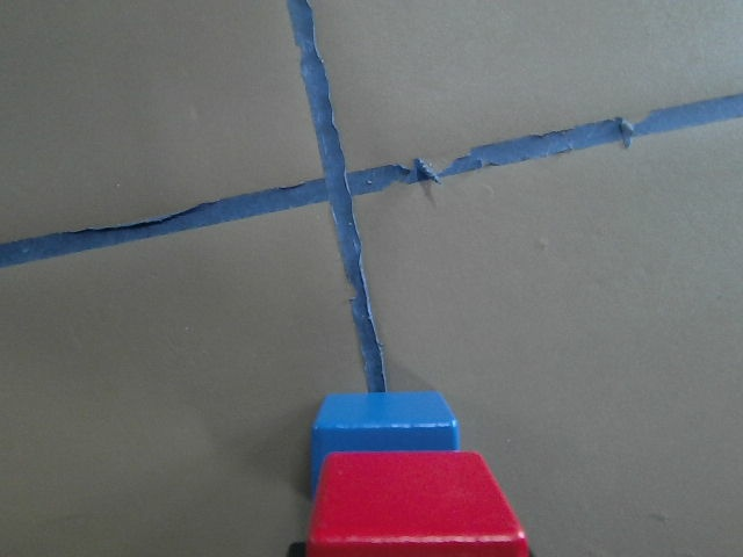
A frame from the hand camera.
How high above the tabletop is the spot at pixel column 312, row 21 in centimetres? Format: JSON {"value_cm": 0.0}
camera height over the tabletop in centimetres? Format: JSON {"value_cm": 22.9}
